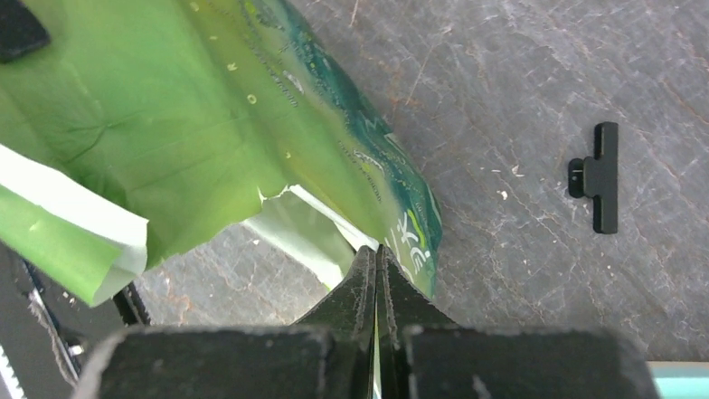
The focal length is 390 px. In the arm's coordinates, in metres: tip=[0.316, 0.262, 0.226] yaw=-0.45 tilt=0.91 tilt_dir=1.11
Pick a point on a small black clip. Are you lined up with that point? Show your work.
Small black clip: pixel (592, 171)
Where the gripper would land if lowered straight down: (377, 233)
Gap right in the picture ≈ 0.189 m
Gap up in the picture ≈ 0.052 m
Picture right, in the arm's axes = (cos(yaw), sin(yaw)) = (cos(-0.45), sin(-0.45)) = (0.900, -0.435)
Picture up, in the arm's axes = (-sin(yaw), cos(yaw)) = (0.435, 0.900)
Move = gap right × picture right + gap up × picture up = 0.189 × (0.900, -0.435) + 0.052 × (0.435, 0.900) = (0.193, -0.035) m
New position = tip + move = (0.316, 0.262) + (0.193, -0.035) = (0.509, 0.227) m
Distance to move = √(0.193² + (-0.035)²) = 0.196 m
Lined up (within 0.02 m)? 0.196 ≥ 0.02, so no
